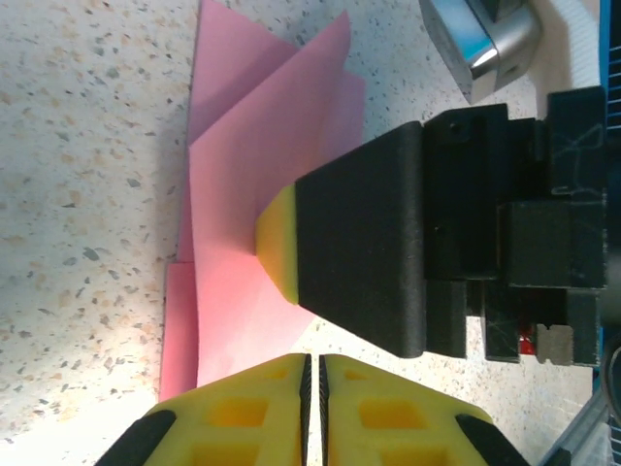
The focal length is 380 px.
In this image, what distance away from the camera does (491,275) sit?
0.09 metres

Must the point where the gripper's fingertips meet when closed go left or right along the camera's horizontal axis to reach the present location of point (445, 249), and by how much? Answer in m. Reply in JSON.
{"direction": "right", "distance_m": 0.033}

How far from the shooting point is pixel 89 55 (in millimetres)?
116

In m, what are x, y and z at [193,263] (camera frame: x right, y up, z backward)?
(-0.043, -0.011, -0.139)

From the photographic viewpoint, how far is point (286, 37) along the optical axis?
163 mm

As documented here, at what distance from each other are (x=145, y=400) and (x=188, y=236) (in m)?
0.06

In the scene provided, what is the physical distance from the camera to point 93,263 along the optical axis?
0.388 ft

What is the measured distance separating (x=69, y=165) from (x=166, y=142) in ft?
0.10

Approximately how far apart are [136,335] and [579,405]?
21.94 inches

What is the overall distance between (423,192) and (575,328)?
0.05m

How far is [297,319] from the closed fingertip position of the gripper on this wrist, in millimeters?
80

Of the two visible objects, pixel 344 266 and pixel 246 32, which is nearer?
pixel 344 266

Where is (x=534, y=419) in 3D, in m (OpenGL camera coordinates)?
(0.221, -0.185, -0.370)

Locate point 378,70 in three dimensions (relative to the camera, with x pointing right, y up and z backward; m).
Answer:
(0.037, 0.088, -0.204)

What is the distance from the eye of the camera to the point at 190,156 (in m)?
0.14

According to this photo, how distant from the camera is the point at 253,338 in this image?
15.7 centimetres

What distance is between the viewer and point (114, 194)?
12.1 centimetres

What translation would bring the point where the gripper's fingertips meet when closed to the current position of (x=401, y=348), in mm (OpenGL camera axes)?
(22, 5, -3)

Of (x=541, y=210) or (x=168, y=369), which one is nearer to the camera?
(x=541, y=210)

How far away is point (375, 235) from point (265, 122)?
0.275 ft

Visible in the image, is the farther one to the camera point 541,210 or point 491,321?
point 491,321

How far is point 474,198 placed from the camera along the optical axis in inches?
3.65

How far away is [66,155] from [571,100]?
0.13m

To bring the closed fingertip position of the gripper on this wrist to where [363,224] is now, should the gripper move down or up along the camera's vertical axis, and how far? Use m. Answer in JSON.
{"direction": "up", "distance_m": 0.036}

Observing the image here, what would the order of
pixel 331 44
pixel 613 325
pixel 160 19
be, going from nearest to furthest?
pixel 613 325
pixel 160 19
pixel 331 44

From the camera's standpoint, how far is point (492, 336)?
0.336ft

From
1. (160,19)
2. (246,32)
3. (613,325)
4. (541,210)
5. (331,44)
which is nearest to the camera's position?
(541,210)
